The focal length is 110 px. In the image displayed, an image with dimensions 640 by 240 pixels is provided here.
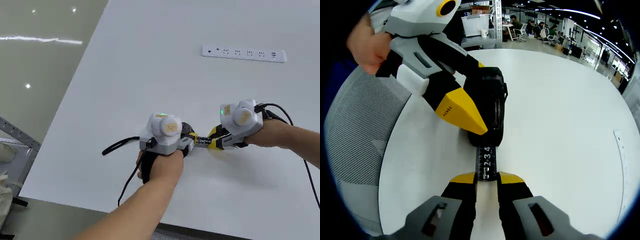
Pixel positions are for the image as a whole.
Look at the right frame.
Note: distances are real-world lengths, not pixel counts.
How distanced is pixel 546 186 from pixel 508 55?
410 millimetres

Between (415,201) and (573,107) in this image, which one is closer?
(415,201)

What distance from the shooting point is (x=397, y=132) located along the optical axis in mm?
174

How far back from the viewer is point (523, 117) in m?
0.17

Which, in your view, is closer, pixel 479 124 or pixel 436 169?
pixel 479 124

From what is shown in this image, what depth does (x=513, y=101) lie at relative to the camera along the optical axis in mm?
192

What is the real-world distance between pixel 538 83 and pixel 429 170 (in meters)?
0.28

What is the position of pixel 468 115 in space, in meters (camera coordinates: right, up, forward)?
(-0.012, 0.006, 0.085)

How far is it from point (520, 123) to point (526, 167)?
0.07 m

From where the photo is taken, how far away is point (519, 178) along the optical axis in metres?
0.09

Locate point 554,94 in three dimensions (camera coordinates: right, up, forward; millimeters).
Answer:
(159, 64, 198)

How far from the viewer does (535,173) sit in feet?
0.38

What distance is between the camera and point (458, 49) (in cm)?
12.4

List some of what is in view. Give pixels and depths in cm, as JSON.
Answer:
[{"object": "blade", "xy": [487, 158], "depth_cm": 11.9}]

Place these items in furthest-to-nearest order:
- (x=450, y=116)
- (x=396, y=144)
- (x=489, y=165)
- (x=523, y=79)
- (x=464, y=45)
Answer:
(x=464, y=45) > (x=523, y=79) > (x=396, y=144) > (x=489, y=165) > (x=450, y=116)

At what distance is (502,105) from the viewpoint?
0.10m

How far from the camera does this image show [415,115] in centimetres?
19.6

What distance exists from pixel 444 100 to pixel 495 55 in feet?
1.19
